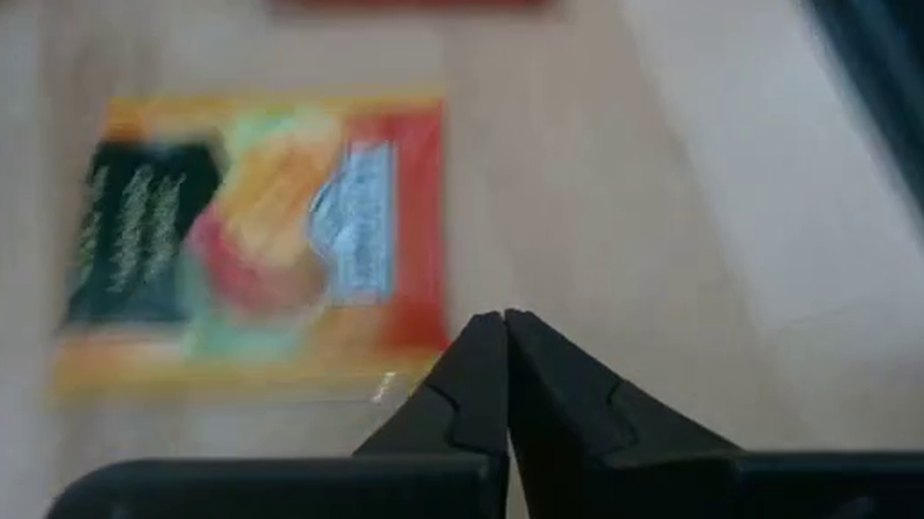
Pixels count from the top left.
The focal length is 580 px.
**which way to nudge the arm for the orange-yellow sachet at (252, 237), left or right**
left

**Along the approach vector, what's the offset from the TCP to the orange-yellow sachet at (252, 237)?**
0.019 m

